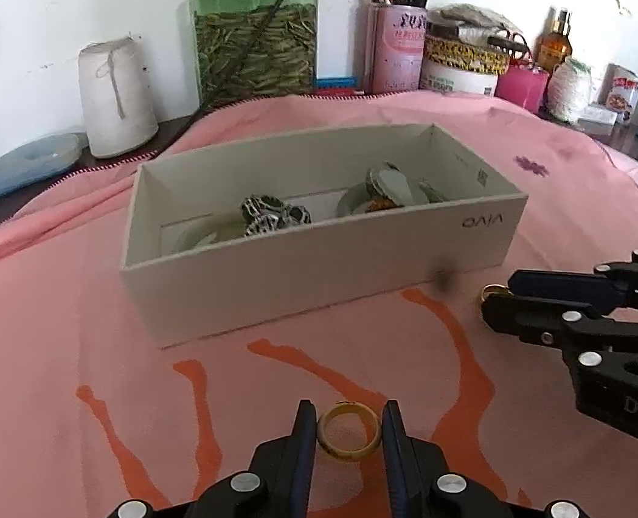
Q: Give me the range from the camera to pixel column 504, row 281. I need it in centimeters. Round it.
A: 18 centimeters
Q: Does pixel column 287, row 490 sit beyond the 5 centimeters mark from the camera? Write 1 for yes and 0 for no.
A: 1
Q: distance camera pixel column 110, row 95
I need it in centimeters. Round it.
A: 28 centimeters
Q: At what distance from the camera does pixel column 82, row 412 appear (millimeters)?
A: 127 millimeters
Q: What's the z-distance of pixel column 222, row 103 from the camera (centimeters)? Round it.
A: 33 centimeters
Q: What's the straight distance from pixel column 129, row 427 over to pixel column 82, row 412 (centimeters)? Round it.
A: 3 centimeters
